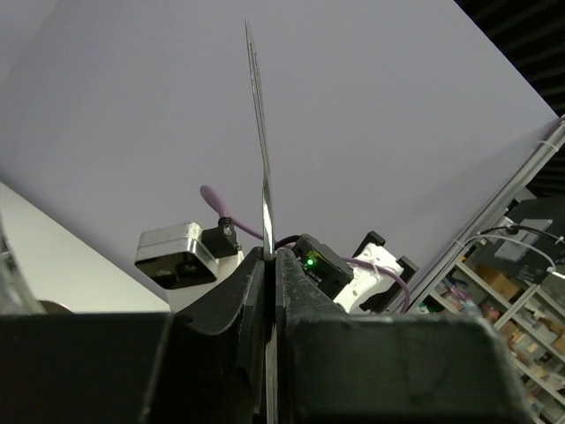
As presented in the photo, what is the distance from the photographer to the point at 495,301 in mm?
4147

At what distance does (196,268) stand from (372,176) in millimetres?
666

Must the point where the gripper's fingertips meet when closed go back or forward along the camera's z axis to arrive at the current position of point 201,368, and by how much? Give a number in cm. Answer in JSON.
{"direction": "back", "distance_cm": 10.1}

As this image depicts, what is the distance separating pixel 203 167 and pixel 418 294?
61.3 centimetres

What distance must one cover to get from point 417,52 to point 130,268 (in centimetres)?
82.9

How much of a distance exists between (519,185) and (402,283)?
0.536 meters

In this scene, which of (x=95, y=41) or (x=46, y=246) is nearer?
(x=46, y=246)

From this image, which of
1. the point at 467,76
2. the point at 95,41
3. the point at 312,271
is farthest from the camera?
the point at 467,76

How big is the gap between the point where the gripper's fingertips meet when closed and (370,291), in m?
0.348

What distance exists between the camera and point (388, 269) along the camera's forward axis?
19.12 inches

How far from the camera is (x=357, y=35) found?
0.758 m

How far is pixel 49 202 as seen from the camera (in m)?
0.780

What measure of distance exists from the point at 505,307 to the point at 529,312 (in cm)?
25.5

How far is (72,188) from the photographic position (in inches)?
30.67

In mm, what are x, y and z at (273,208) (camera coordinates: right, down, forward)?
(-28, -21, 812)

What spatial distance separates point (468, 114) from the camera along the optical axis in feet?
2.638

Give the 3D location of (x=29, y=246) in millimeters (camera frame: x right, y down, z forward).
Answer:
(-479, 56, 640)

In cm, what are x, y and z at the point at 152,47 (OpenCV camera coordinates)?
(-28.7, -36.6, 73.9)

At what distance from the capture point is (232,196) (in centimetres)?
80.6

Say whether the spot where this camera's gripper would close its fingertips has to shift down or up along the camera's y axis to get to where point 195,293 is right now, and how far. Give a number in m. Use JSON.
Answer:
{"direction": "down", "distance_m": 0.035}

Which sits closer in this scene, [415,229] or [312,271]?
[312,271]

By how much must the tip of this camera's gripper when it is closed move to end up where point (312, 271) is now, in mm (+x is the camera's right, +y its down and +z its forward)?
(28, 28, 134)

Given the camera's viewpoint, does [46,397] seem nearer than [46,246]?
Yes

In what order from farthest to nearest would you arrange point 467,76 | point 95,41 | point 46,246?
point 467,76 > point 95,41 > point 46,246

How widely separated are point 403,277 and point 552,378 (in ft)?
14.277

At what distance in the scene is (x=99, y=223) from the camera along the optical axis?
79.5 cm

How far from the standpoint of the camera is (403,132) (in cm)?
80.2
